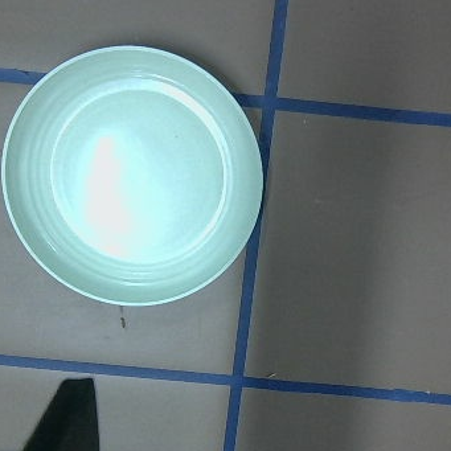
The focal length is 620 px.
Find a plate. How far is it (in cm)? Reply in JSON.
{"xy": [130, 171], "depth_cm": 47.8}
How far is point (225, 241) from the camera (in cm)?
48.3
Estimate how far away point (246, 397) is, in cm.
53.2
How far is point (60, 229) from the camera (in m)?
0.484
